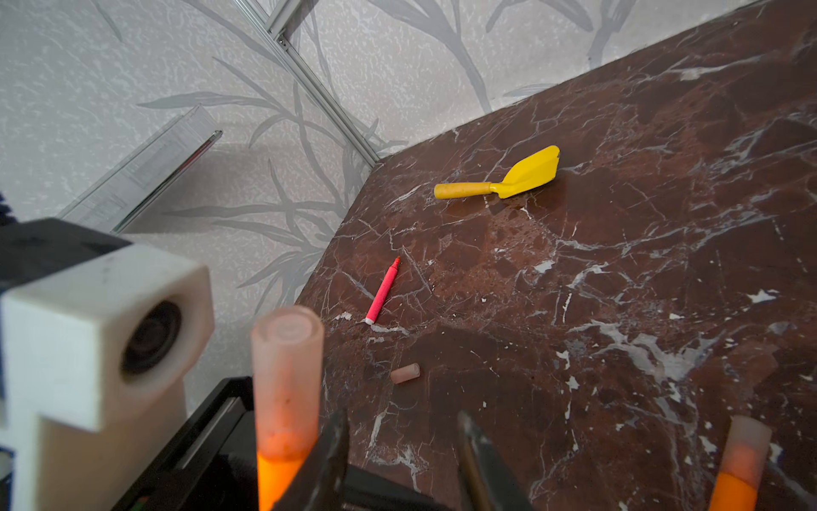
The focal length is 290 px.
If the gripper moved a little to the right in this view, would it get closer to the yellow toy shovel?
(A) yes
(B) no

A

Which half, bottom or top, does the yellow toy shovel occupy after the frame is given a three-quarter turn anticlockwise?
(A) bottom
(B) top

A

